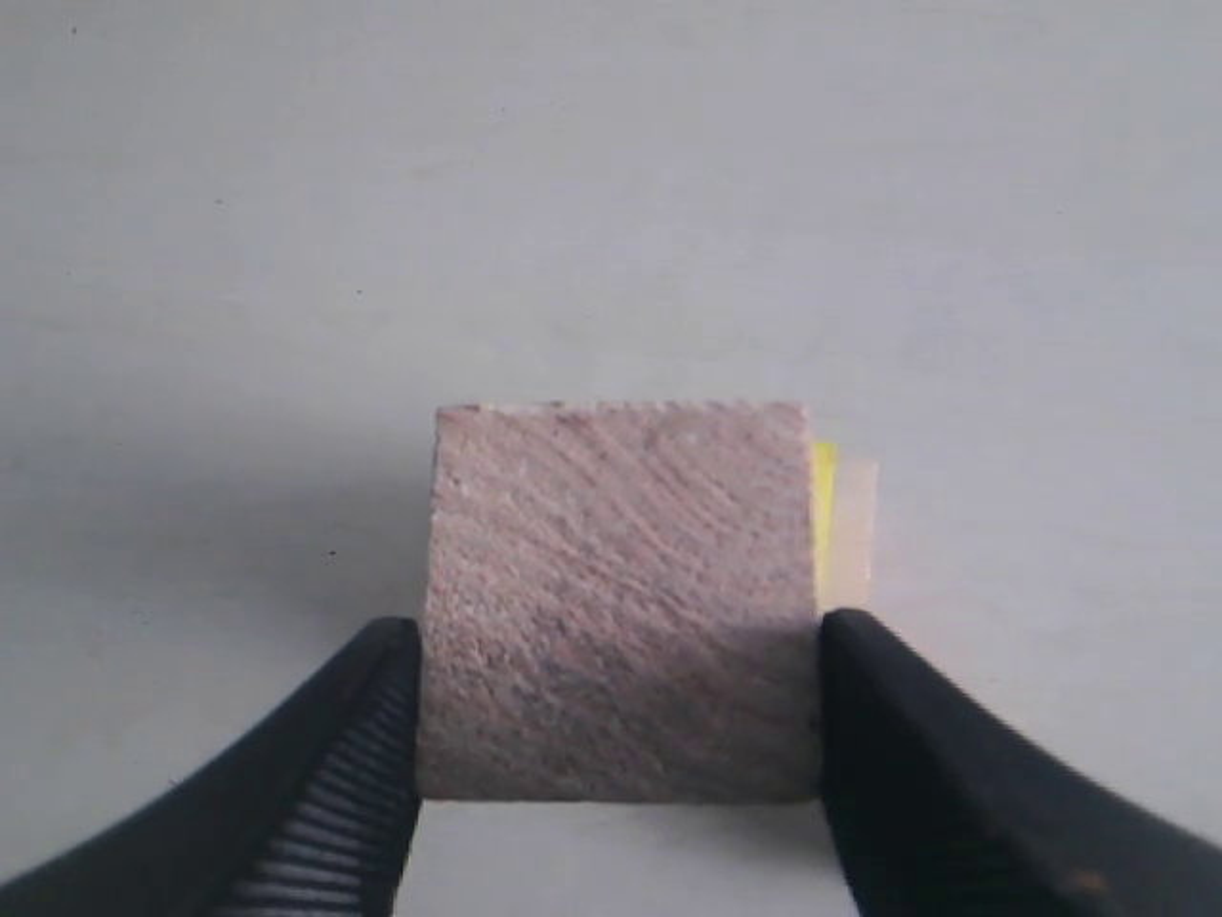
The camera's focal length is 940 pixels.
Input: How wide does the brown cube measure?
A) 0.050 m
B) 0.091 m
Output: A
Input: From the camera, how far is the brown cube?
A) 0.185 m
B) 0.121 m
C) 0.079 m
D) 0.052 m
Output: B
